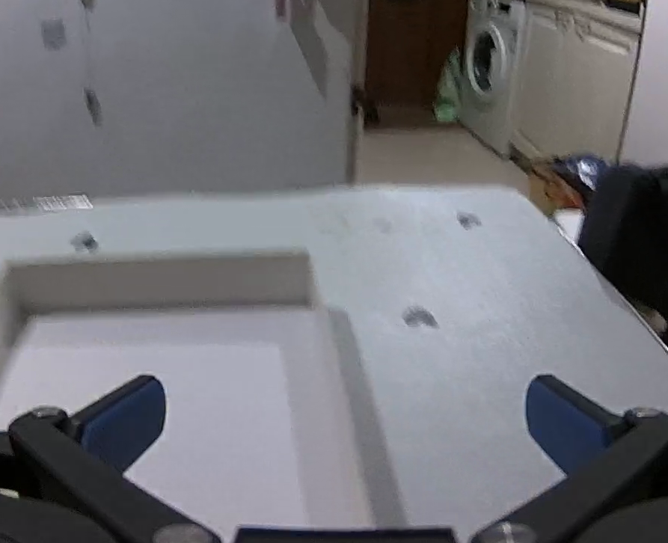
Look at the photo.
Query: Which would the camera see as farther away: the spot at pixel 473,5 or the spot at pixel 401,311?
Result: The spot at pixel 473,5.
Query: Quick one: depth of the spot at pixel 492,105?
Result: About 2.763 m.
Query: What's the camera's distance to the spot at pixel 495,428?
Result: About 0.363 m.
